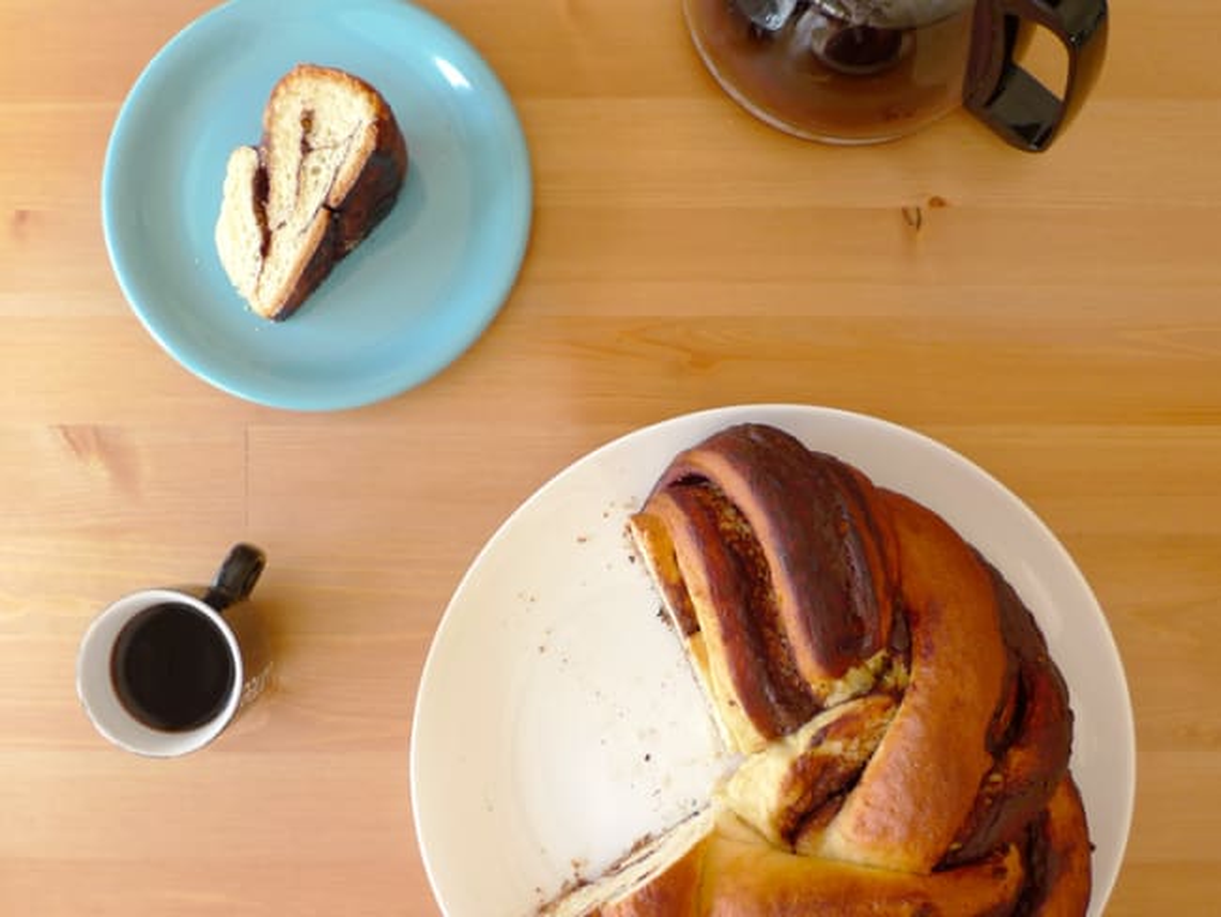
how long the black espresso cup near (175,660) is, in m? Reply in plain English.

Around 0.094 m, longest side.

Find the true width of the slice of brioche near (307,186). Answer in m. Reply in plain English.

I'd say 0.066 m.

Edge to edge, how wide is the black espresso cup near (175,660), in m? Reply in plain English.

Close to 0.065 m.

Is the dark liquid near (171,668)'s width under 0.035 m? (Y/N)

N

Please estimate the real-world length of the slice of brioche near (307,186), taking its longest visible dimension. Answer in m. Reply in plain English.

Best guess, 0.103 m.

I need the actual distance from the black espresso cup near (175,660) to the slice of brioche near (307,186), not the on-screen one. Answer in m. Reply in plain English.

I'd say 0.198 m.

